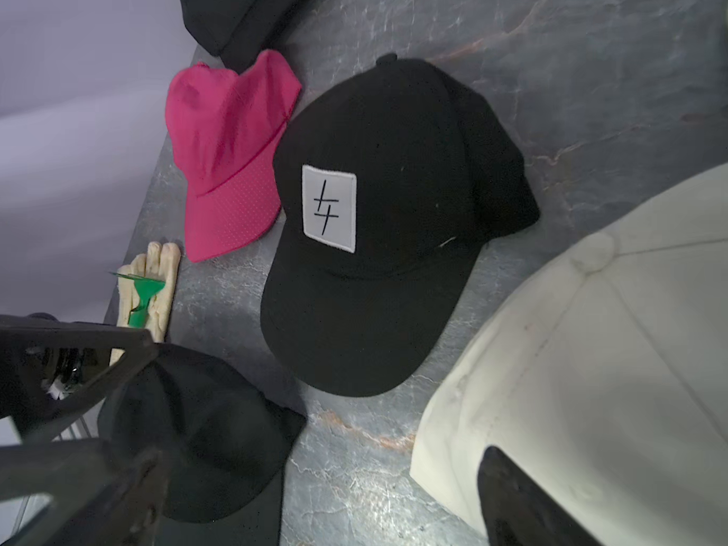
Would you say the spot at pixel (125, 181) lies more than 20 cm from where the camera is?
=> Yep
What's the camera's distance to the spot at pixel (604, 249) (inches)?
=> 5.4 in
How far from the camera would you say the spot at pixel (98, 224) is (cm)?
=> 50.4 cm
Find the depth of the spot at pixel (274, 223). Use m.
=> 0.342 m
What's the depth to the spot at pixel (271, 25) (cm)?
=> 36.7 cm
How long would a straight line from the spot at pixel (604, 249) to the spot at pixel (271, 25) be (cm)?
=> 37.9 cm
